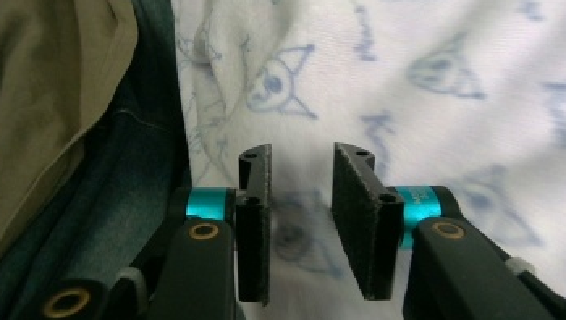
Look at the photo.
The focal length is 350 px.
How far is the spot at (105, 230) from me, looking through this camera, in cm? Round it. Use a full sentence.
The spot at (105, 230) sits 23 cm from the camera.
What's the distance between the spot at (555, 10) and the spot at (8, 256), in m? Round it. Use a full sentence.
distance from the spot at (555, 10) to the spot at (8, 256) is roughly 0.30 m
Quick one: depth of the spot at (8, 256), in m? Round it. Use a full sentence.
The camera is separated from the spot at (8, 256) by 0.20 m.
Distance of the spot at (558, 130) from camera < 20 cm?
yes
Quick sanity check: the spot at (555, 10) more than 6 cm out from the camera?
yes
